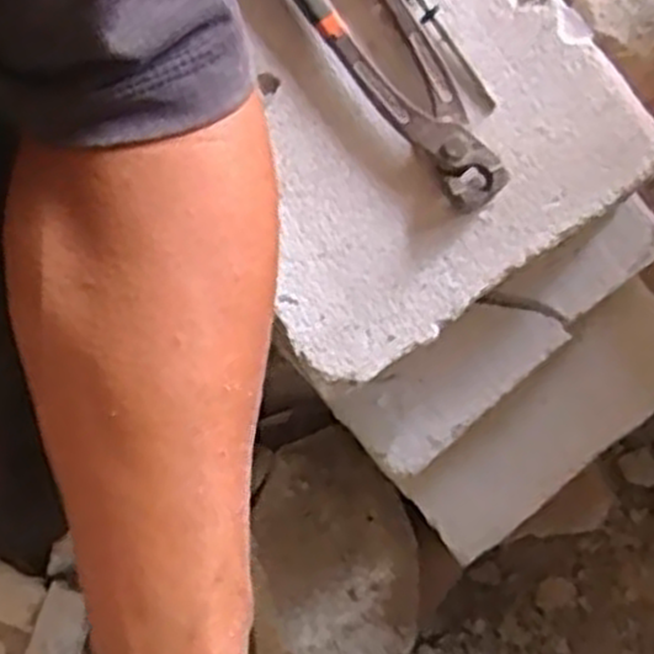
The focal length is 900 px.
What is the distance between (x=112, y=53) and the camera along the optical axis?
236mm

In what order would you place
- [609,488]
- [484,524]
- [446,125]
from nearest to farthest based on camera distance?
1. [446,125]
2. [484,524]
3. [609,488]

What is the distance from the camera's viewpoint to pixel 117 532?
0.267 m

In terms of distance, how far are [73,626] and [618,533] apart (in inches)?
14.81

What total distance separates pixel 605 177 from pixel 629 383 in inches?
7.34

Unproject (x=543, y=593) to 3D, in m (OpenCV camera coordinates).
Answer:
(0.151, 0.185, 0.658)

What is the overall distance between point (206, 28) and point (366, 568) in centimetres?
41.2

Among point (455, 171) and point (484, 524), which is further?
point (484, 524)

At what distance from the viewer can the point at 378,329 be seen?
0.421 metres

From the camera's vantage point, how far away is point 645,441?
658 mm

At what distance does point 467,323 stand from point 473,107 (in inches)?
4.91

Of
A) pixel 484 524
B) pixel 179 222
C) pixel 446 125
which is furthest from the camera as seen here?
pixel 484 524

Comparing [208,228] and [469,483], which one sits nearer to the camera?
[208,228]

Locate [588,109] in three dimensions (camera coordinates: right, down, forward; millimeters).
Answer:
(124, -104, 431)

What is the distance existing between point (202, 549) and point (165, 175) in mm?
110

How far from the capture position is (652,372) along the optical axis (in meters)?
0.570

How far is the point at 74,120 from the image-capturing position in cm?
25.8

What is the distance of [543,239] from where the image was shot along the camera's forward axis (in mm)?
426

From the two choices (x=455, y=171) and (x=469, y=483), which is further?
(x=469, y=483)

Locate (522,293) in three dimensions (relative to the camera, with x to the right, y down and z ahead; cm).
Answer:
(10.6, -1.9, 49.9)

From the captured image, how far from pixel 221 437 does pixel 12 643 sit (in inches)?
17.81

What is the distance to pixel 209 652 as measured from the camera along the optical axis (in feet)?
0.879

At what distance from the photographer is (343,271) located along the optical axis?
42.3 centimetres
